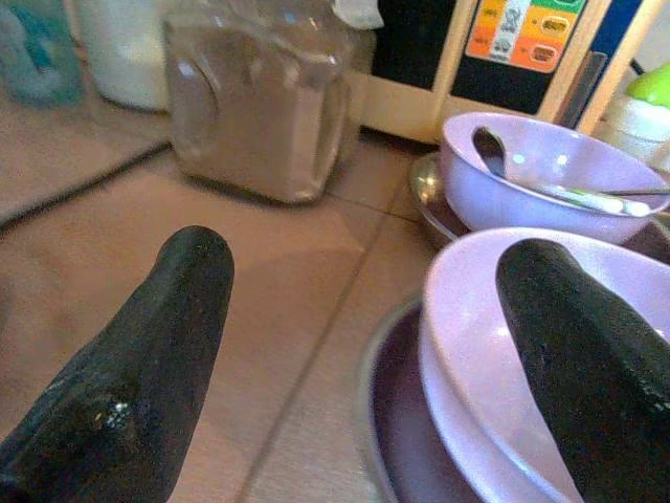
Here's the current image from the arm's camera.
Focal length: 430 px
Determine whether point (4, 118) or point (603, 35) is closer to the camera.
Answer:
Point (603, 35)
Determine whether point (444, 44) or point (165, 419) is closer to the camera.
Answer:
Point (165, 419)
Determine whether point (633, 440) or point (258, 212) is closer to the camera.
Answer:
Point (633, 440)
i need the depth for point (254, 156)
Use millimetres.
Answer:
269 mm
